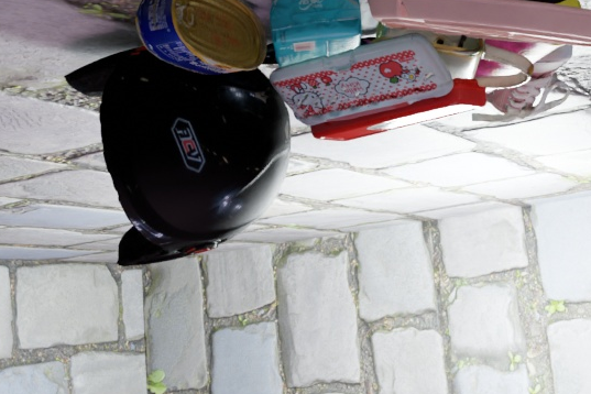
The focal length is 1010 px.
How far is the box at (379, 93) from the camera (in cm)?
108.2
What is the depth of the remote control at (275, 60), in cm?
115.7
